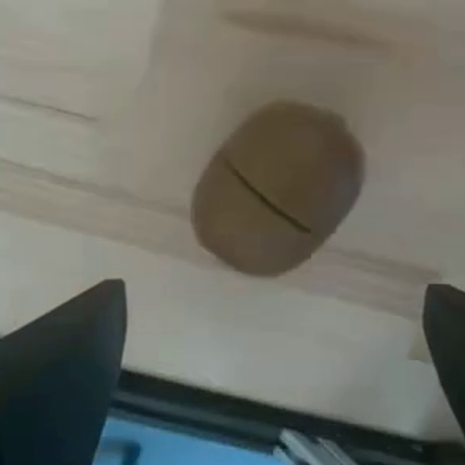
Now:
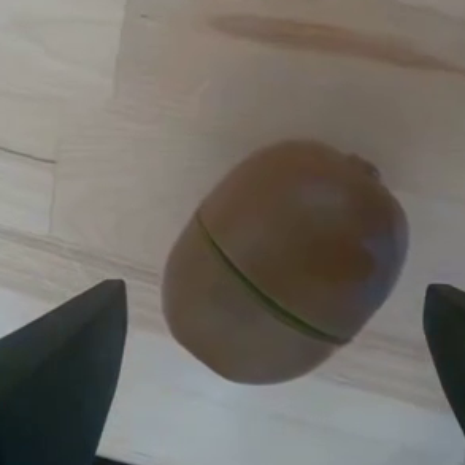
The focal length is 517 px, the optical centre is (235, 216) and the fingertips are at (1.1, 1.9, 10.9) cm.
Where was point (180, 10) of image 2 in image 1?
[201, 7]
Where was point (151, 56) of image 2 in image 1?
[178, 40]
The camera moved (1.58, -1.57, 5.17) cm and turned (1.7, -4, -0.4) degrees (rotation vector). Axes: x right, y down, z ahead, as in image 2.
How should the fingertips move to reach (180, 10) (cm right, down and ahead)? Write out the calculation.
In image 1: (201, 7)
Lens distortion: small
Without the rotation = (201, 7) rotated by (-1.7, 4, 0.4) degrees = (239, 25)
Disparity in x = 239 - 180 = 59 px
Pixels from centre = 239 - 235 = 4 px
Depth = (focal length · move right - pixels from centre · move ahead) / disparity = (517 · 1.58 - 4 · 5.17) / 59 = (816.86 - 20.68) / 59 = 796.18 / 59 = 13.5 cm
Right of the camera = (x - centre x) · depth / focal length = (180 - 235) · 13.5 / 517 = -1.4 cm
Down from the camera = (y - centre y) · depth / focal length = (10 - 216) · 13.5 / 517 = -5.4 cm
Offset = (right, down, depth) - fingertips = (-1.4, -5.4, 13.5) - (1.1, 1.9, 10.9) = (-2.5, -7.3, 2.6) cm
Between the fingers? no
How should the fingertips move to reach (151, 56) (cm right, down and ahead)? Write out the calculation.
In image 1: (178, 40)
Lens distortion: small
Without the rotation = (178, 40) rotated by (-1.7, 4, 0.4) degrees = (216, 58)
Disparity in x = 216 - 151 = 65 px
Pixels from centre = 216 - 235 = -19 px
Depth = (focal length · move right - pixels from centre · move ahead) / disparity = (517 · 1.58 - (-19) · 5.17) / 65 = (816.86 - (-98.23)) / 65 = 915.09 / 65 = 14.1 cm
Right of the camera = (x - centre x) · depth / focal length = (151 - 235) · 14.1 / 517 = -2.3 cm
Down from the camera = (y - centre y) · depth / focal length = (56 - 216) · 14.1 / 517 = -4.4 cm
Offset = (right, down, depth) - fingertips = (-2.3, -4.4, 14.1) - (1.1, 1.9, 10.9) = (-3.4, -6.3, 3.2) cm
Between the fingers? no
